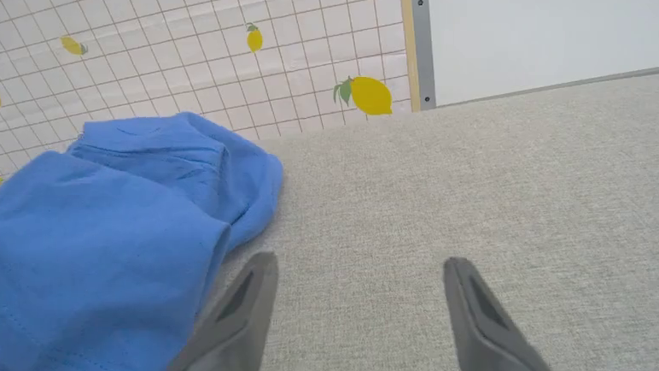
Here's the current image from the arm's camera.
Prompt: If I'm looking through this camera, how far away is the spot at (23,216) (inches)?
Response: 7.3 inches

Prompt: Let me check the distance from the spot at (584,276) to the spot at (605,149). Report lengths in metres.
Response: 0.127 metres

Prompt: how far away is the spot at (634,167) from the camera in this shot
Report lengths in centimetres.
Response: 25.4 centimetres

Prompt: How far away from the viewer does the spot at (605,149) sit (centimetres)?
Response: 27.7 centimetres

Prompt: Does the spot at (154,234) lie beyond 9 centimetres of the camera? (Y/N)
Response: Y

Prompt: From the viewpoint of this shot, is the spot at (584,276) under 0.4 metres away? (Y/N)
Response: Y

